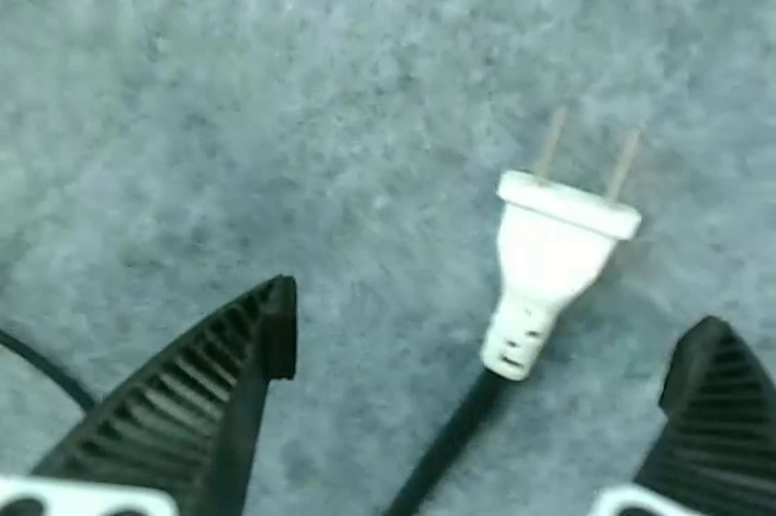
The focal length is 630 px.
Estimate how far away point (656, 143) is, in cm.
11.5
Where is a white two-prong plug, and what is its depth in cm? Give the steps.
Pixel: (559, 232)
Opposite edges: (505, 208), (597, 277)
Apparent size = sqrt((597 - 505)**2 + (277 - 208)**2) = 115 px
True size ~ 2.0 cm
Distance = focal length * true size / apparent size = 630 * 2.0 / 115 = 11.0 cm
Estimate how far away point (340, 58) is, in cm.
13.5
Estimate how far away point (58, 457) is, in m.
0.081
